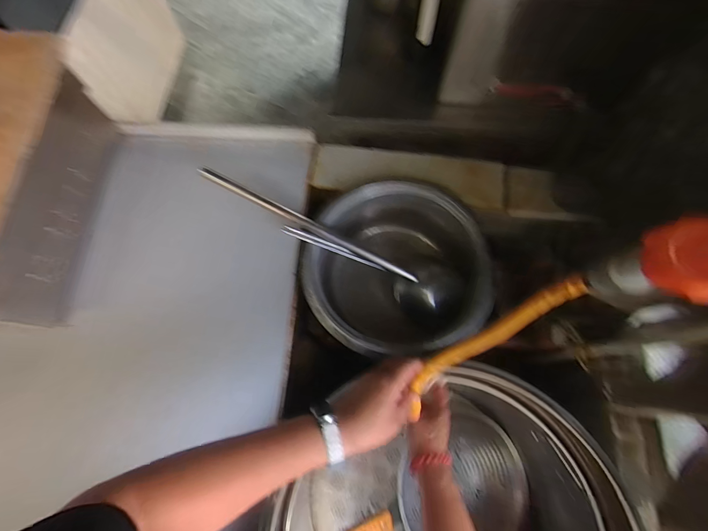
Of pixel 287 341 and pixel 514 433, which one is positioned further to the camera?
pixel 514 433

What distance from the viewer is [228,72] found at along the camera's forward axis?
208.3 centimetres

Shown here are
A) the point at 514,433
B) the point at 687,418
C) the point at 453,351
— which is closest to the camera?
the point at 453,351

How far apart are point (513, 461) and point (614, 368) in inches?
11.90

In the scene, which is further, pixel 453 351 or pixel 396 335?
pixel 396 335

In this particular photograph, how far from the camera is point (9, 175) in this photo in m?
0.552

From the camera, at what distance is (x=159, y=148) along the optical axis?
30.41 inches

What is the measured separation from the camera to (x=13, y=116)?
21.81 inches

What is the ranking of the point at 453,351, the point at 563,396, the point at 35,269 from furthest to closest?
the point at 563,396 > the point at 35,269 > the point at 453,351

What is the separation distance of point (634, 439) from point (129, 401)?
934mm

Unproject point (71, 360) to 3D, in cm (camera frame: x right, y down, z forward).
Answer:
(-55.6, 18.6, 66.8)

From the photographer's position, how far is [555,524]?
24.37 inches

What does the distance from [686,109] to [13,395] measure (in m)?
1.276

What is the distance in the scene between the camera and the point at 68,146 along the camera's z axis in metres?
0.655

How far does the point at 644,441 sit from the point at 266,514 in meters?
0.637

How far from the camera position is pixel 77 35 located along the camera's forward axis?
1336 millimetres

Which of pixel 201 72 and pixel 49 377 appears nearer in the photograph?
pixel 49 377

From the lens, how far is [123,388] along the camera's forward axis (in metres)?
0.657

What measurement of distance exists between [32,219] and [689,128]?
42.63 inches

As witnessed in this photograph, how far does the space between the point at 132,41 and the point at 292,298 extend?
1.527 m

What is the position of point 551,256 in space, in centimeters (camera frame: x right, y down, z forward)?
(41.6, -1.9, 71.5)

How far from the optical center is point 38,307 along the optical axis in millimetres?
610

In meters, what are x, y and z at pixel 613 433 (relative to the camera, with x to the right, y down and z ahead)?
(0.517, 0.334, 0.678)
